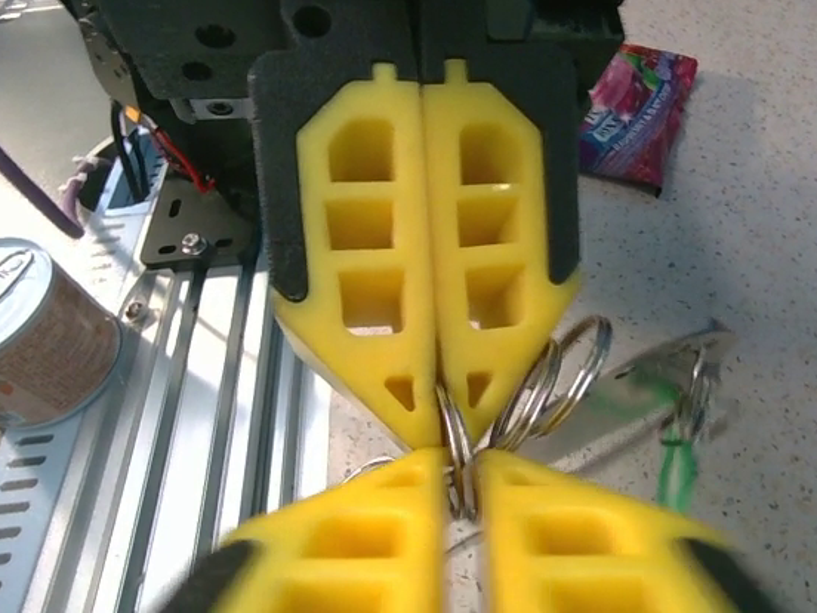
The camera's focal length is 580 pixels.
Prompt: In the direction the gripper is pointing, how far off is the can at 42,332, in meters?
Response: 0.150 m

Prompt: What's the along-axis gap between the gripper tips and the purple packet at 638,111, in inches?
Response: 12.1 in

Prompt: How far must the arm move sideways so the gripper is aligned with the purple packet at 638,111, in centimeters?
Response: right by 11.4 cm

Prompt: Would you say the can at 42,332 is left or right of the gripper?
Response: left

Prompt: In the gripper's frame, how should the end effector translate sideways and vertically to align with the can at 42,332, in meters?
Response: left by 0.189 m / down by 0.070 m

